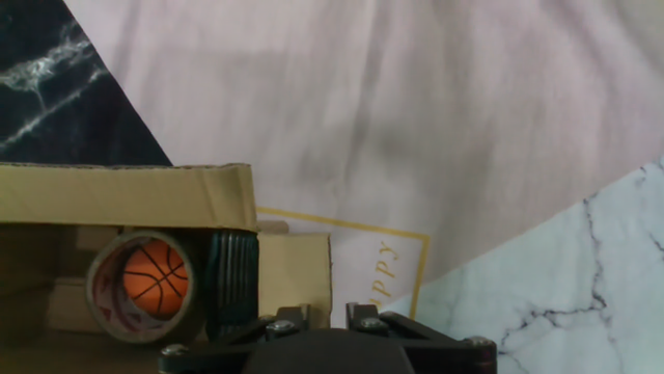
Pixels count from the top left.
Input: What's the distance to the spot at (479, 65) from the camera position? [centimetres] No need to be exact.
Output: I'd say 43 centimetres.
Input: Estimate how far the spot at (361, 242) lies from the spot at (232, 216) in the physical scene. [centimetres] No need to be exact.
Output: The distance is about 18 centimetres.
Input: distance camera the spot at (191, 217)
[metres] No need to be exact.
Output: It's roughly 0.27 metres from the lens.
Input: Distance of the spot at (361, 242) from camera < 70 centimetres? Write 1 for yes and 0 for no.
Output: 1
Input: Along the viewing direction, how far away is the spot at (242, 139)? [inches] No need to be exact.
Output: Looks like 17 inches.
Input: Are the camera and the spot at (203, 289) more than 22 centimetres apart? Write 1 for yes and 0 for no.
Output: 1
